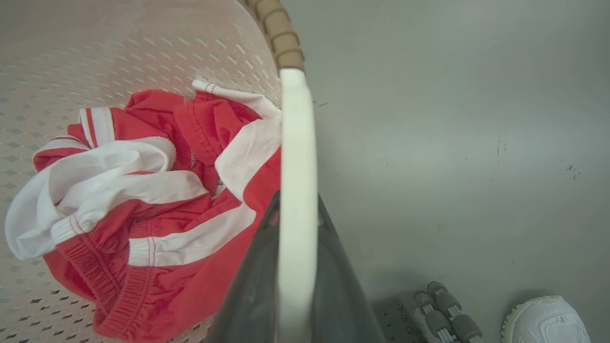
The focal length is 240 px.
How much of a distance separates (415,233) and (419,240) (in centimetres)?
1.1

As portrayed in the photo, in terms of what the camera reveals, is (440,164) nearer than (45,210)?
No

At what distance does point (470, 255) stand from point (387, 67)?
255 millimetres

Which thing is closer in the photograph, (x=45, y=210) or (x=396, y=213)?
(x=45, y=210)

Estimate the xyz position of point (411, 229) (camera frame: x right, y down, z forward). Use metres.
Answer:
(0.133, 0.048, 0.295)

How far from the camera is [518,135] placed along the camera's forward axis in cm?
27.0

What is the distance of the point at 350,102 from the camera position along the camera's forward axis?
302 mm

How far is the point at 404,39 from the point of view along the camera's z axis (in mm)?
290

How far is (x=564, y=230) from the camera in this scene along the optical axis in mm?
273

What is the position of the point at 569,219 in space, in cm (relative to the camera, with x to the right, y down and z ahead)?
(31.7, 3.4, 26.7)

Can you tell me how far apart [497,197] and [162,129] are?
0.364 m

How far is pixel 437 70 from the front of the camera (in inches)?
11.35

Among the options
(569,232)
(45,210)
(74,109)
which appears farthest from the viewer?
(569,232)

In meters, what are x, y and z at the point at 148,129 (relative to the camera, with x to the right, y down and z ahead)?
(-0.130, -0.051, 0.188)

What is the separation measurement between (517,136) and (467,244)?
14.2cm

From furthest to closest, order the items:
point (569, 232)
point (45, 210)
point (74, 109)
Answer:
point (569, 232) > point (74, 109) > point (45, 210)

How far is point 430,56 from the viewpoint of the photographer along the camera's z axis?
0.948 feet

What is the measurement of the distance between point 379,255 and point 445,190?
116 mm

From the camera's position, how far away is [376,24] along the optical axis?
292mm

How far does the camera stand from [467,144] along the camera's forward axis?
0.913 feet

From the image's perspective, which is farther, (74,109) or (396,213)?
(396,213)

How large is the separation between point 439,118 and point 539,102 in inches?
4.63

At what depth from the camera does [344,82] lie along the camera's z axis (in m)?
0.301
